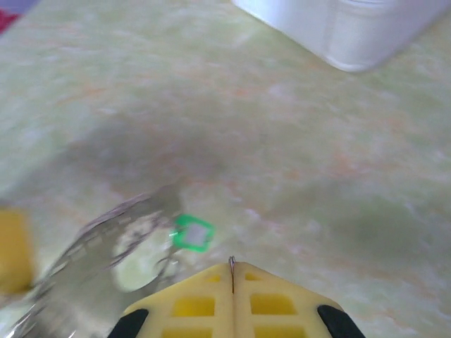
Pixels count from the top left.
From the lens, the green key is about 27.6 centimetres away.
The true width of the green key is 3.9 centimetres.
